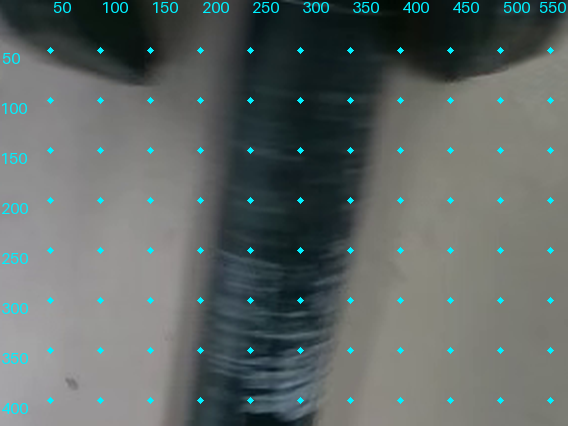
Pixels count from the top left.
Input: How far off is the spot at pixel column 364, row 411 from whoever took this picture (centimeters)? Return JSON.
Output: {"value_cm": 12.2}
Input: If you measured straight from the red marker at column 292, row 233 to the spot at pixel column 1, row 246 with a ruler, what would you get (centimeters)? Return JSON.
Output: {"value_cm": 4.4}
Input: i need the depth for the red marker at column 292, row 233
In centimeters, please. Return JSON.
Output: {"value_cm": 9.5}
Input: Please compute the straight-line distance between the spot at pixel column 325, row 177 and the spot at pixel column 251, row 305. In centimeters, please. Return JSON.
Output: {"value_cm": 1.9}
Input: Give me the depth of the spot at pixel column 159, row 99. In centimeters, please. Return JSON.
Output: {"value_cm": 10.4}
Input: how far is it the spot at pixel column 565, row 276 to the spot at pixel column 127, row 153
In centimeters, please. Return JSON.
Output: {"value_cm": 6.4}
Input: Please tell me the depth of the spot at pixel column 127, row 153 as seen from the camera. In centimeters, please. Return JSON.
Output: {"value_cm": 10.8}
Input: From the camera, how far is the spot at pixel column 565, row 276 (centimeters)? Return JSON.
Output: {"value_cm": 11.0}
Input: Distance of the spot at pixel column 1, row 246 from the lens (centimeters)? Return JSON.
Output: {"value_cm": 11.4}
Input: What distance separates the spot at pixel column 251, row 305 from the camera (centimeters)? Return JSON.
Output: {"value_cm": 9.9}
